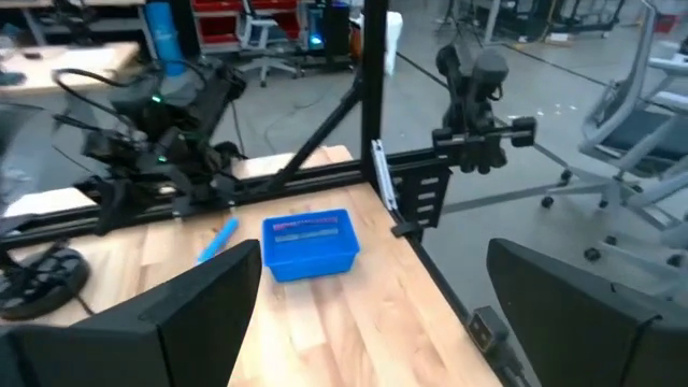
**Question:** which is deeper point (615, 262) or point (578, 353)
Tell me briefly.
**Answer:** Looks like point (615, 262).

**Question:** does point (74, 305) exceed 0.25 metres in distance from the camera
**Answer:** yes

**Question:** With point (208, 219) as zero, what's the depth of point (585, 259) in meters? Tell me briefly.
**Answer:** Looks like 1.06 metres.

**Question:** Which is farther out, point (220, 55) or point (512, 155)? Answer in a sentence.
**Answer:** The farther one is point (220, 55).

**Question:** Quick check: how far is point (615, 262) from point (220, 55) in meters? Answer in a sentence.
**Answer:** That's roughly 4.25 metres.

